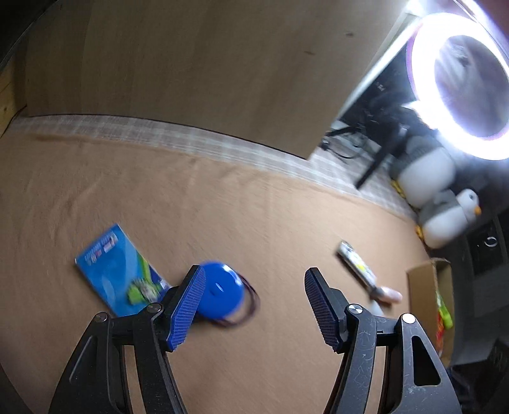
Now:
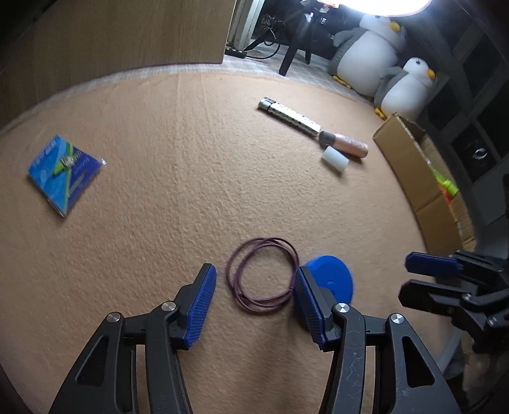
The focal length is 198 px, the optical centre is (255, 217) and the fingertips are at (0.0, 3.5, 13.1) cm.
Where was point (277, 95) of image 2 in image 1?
[352, 227]
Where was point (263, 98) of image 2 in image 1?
[343, 242]
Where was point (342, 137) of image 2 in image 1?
[388, 292]
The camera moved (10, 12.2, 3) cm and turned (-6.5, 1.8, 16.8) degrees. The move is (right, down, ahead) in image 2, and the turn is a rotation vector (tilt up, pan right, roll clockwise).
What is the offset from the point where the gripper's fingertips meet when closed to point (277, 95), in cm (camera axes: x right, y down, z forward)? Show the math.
Match in image 1: (352, 227)
Lens distortion: too large to triangulate
Estimated depth ~ 24.8 cm
Right of the camera ~ 3.3 cm
Down from the camera ~ -17.9 cm
Offset = (right, down, depth) - fingertips = (3.3, -17.9, 24.8) - (0.0, 3.5, 13.1) = (3.3, -21.4, 11.7) cm
Between the fingers? no
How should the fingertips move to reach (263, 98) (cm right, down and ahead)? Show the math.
Match in image 1: (343, 242)
Lens distortion: too large to triangulate
Estimated depth ~ 21.5 cm
Right of the camera ~ 1.1 cm
Down from the camera ~ -14.9 cm
Offset = (right, down, depth) - fingertips = (1.1, -14.9, 21.5) - (0.0, 3.5, 13.1) = (1.1, -18.4, 8.4) cm
Between the fingers? no
